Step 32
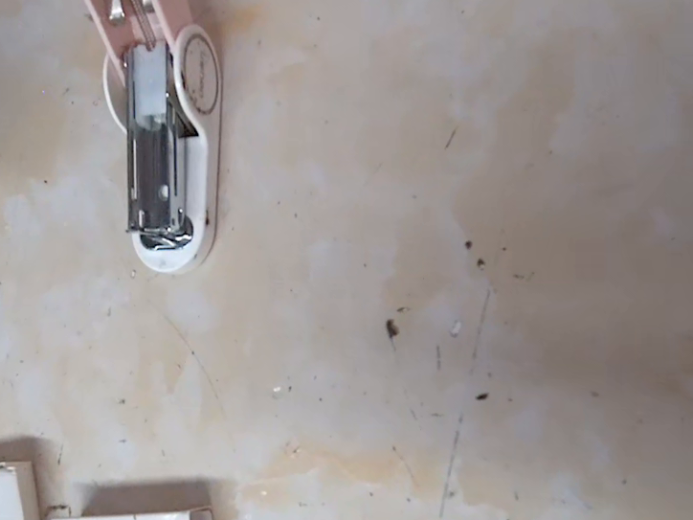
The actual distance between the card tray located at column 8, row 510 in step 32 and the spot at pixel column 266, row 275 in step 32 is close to 4.6 inches.
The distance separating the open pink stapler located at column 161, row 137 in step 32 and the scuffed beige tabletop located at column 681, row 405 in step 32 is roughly 5.9 inches.
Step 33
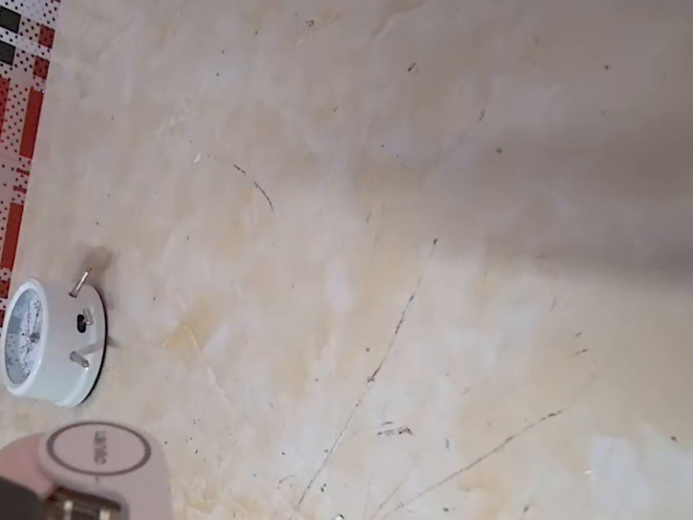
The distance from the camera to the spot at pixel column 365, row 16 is 12.1 inches.
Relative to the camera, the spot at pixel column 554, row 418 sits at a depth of 8.1 inches.
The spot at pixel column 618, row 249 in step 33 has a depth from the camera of 8.2 inches.
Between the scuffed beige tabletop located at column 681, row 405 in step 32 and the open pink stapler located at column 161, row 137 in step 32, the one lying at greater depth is the open pink stapler.
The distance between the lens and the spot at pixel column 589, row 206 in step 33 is 8.5 inches.
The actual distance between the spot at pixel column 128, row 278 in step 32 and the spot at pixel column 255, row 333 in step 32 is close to 2.0 inches.
